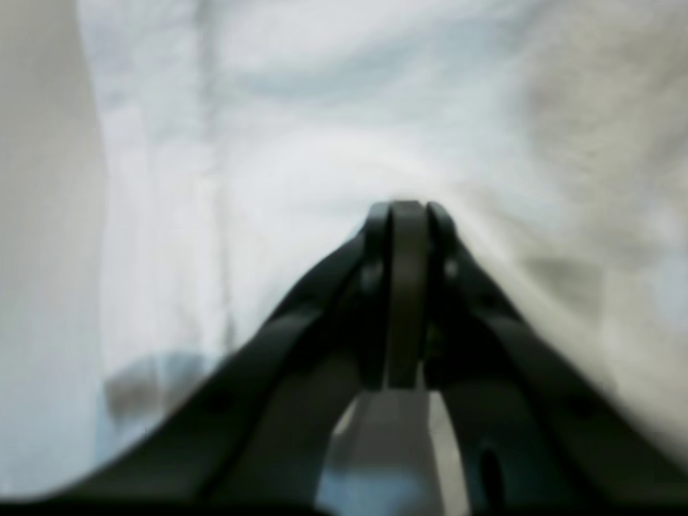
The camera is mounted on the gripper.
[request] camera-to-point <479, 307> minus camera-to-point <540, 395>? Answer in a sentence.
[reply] In this image, point <479, 307> is behind point <540, 395> by roughly 20 mm.
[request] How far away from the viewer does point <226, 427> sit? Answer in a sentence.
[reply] From the look of it, point <226, 427> is 60 mm from the camera.
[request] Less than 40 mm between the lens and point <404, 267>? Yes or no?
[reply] No
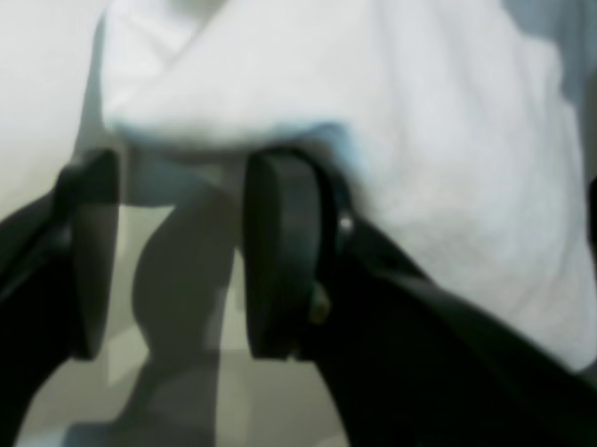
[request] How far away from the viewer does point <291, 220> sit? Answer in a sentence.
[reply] From the look of it, point <291, 220> is 87 mm from the camera.
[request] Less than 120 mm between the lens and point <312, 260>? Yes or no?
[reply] Yes
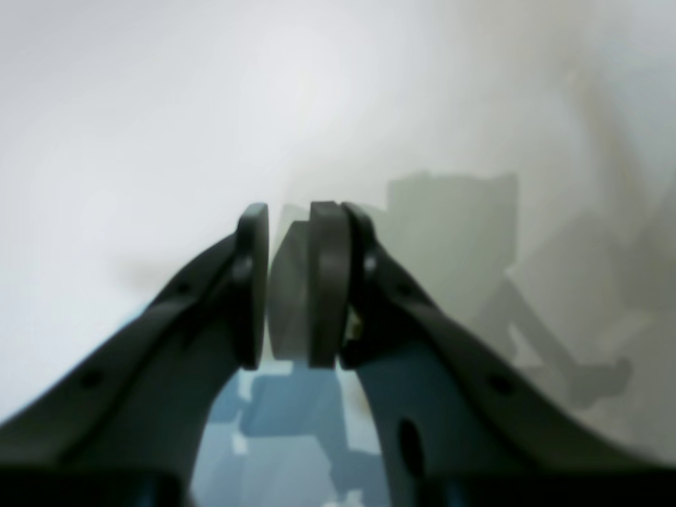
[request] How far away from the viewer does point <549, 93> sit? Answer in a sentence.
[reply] From the look of it, point <549, 93> is 152 mm from the camera.
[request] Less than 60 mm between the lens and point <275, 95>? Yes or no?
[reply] No
